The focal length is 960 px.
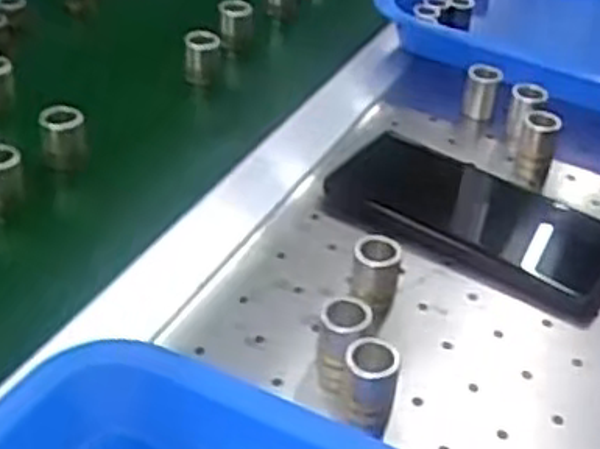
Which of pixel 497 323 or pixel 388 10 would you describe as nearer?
pixel 497 323

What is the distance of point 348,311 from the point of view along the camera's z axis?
430 mm

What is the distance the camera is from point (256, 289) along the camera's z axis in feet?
1.577

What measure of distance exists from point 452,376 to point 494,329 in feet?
0.124

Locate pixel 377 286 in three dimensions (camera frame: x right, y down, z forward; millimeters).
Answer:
(37, 29, 460)

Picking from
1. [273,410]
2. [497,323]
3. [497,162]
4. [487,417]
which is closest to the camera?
[273,410]

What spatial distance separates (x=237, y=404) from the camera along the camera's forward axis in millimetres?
382

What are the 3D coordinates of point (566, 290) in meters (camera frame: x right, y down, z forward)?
(0.135, 0.034, 0.483)

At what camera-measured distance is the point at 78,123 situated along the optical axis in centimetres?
56.6

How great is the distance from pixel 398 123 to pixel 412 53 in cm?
11.3

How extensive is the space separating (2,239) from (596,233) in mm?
323

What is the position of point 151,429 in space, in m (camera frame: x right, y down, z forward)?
(-0.057, 0.079, 0.387)

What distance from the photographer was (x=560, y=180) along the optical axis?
572 millimetres

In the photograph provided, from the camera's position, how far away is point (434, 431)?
41.5 centimetres

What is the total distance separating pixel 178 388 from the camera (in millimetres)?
385

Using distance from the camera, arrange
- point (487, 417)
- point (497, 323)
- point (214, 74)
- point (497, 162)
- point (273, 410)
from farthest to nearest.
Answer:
point (214, 74) → point (497, 162) → point (497, 323) → point (487, 417) → point (273, 410)

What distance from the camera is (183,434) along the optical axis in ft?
1.263

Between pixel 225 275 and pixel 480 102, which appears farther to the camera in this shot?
pixel 480 102

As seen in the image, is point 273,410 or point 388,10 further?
point 388,10

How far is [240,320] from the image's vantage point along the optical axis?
46.1 centimetres

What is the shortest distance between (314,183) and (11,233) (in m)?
0.167

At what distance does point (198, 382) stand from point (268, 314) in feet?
0.286

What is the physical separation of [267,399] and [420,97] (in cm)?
36.0
